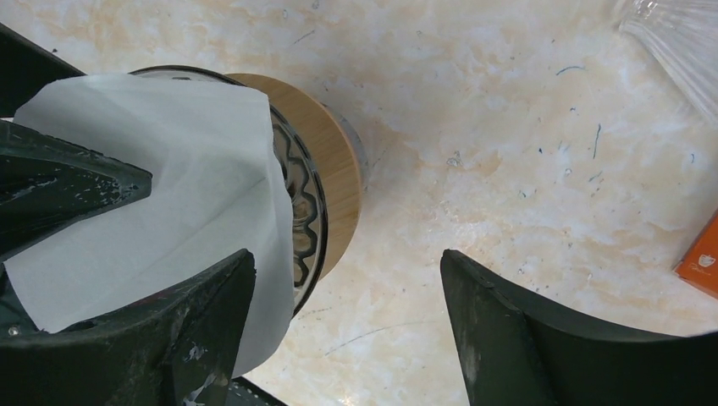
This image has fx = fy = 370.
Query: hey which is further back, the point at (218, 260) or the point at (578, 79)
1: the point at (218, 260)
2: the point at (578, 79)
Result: 2
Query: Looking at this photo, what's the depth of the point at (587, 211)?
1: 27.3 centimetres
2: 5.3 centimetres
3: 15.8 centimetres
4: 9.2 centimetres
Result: 1
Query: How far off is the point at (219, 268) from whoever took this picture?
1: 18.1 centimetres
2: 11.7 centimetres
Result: 2
